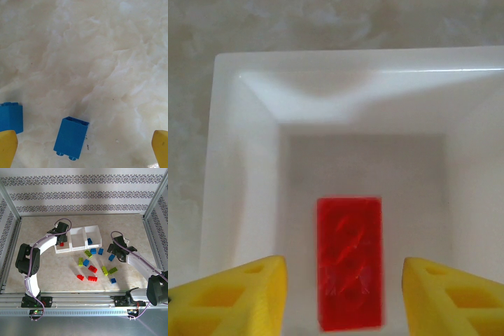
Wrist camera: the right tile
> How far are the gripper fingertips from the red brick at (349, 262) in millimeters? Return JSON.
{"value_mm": 20}
